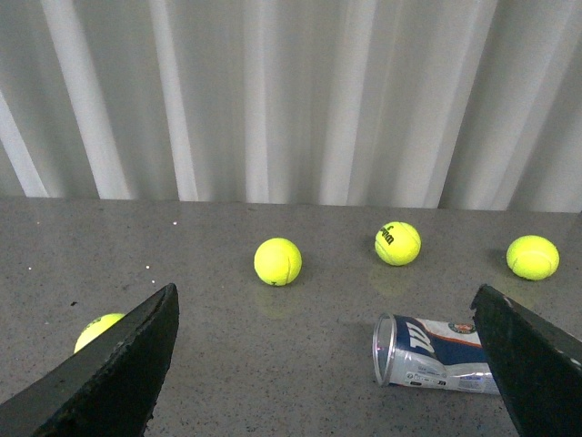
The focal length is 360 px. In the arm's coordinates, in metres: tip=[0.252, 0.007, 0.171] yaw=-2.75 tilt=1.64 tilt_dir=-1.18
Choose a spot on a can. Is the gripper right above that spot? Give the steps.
Can: at (436, 352)
Spot straight below the gripper: below the picture
Offset right in the picture ≈ 0.148 m
Offset up in the picture ≈ 0.190 m
Picture right, in the arm's axes = (cos(yaw), sin(yaw)) = (cos(-2.75), sin(-2.75)) = (-0.924, -0.382)
Picture up, in the arm's axes = (-sin(yaw), cos(yaw)) = (0.382, -0.924)
Move = offset right * picture right + offset up * picture up = 0.148 * (-0.924, -0.382) + 0.190 * (0.382, -0.924) = (-0.064, -0.232) m
New position = tip + move = (0.252, 0.007) + (-0.064, -0.232) = (0.188, -0.225) m
Distance to move = sqrt((-0.064)^2 + (-0.232)^2) = 0.241 m
Lined up (within 0.02 m)? 0.241 >= 0.02, so no
